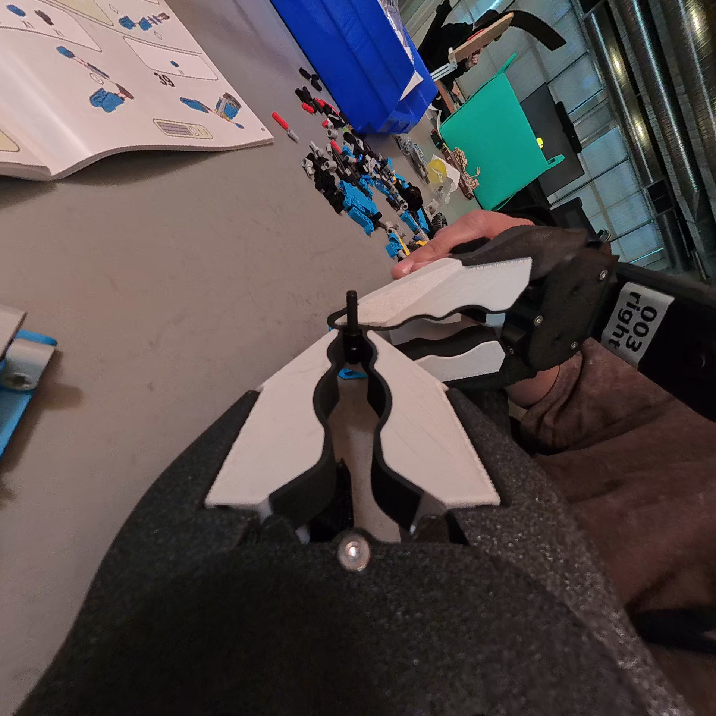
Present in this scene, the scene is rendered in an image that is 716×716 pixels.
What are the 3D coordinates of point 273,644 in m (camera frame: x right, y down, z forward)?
(-0.012, 0.040, 0.042)

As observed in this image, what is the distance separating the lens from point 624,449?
30.8 centimetres

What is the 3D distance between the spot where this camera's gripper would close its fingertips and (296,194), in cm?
17.1

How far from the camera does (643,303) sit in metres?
0.15

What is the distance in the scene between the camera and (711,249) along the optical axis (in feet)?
13.94

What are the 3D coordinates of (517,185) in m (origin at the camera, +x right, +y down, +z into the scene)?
(0.636, -0.688, 1.195)

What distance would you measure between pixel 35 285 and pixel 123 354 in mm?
35

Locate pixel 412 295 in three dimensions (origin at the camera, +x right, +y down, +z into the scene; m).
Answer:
(0.024, -0.028, 0.135)

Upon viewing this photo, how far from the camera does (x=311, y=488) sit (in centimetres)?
6.8

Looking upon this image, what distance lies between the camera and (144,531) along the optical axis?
58mm

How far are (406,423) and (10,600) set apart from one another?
0.373 feet

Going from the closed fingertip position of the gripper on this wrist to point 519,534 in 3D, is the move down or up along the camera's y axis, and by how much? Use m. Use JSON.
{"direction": "down", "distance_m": 0.048}

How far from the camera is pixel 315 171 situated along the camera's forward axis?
29.1 centimetres

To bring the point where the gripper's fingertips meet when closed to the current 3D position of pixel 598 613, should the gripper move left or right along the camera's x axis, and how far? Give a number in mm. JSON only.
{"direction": "right", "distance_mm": 38}

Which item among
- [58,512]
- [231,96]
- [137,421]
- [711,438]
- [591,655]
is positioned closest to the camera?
[591,655]

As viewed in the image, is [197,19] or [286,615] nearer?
[286,615]

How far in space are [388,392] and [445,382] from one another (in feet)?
0.28

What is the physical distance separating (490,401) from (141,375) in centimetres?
33.4

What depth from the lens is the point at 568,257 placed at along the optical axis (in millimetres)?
151

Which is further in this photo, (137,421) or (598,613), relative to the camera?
(137,421)

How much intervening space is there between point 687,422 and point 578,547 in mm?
368

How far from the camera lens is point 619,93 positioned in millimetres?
4314

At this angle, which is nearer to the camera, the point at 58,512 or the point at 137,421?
the point at 58,512

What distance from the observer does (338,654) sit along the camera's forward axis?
41 millimetres

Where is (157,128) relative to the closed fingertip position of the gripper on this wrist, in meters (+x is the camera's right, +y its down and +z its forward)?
(-0.106, -0.108, 0.007)

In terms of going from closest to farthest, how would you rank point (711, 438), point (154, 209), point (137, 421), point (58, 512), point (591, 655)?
point (591, 655), point (58, 512), point (137, 421), point (154, 209), point (711, 438)

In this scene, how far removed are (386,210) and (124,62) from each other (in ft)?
0.96
